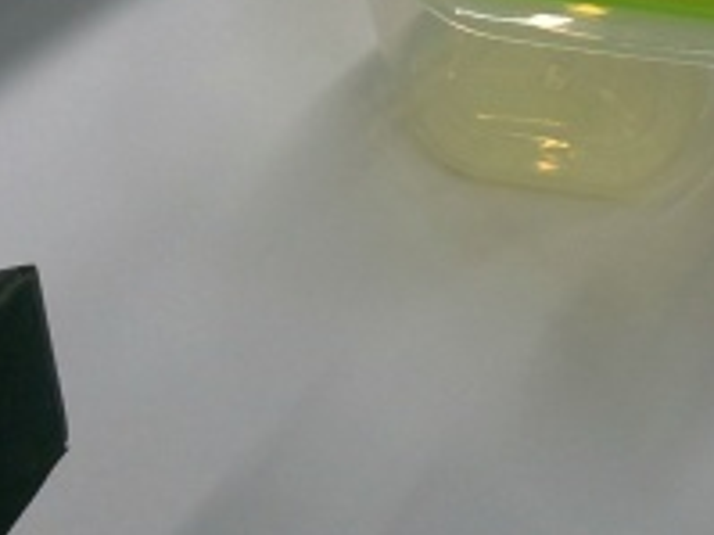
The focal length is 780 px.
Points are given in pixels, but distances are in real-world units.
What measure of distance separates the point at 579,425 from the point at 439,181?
2.34 inches

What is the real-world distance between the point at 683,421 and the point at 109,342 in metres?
0.106

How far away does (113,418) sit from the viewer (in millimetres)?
139

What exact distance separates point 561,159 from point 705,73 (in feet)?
0.147

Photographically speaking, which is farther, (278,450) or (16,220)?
(16,220)

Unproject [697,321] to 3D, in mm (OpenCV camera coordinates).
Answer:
(65, 10, 147)

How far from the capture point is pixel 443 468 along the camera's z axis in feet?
0.435

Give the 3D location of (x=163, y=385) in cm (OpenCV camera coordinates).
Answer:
(-3.5, 2.2, 14.2)

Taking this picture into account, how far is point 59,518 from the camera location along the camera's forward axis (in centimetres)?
12.9

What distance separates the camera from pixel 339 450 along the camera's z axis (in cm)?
13.5

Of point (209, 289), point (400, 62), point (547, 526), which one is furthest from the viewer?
point (400, 62)

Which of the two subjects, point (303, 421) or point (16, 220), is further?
point (16, 220)

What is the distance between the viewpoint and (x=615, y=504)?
129mm

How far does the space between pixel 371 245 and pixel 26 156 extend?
7.8cm

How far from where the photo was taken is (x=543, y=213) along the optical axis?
162 mm

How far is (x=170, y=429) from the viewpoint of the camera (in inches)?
5.42

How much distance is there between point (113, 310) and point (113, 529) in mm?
43

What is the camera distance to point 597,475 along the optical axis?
13.1 centimetres

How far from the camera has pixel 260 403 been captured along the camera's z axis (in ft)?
0.459

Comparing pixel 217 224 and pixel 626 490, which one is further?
pixel 217 224

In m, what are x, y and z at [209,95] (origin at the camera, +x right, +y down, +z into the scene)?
(-0.033, -0.039, 0.181)

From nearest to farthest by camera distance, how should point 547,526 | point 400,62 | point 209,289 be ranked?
point 547,526 < point 209,289 < point 400,62

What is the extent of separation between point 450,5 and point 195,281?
0.238ft
